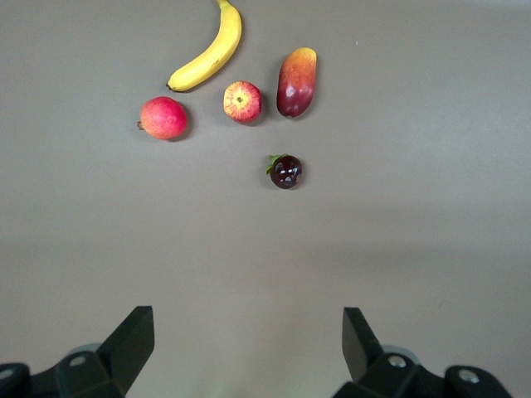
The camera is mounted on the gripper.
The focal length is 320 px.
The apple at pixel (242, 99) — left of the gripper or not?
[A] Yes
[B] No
[A] Yes
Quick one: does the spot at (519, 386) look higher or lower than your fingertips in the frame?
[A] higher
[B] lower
[B] lower
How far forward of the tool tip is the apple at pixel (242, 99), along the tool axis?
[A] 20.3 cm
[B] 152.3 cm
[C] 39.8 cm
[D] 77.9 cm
[C] 39.8 cm
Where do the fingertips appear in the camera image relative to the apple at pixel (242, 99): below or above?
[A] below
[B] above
[A] below
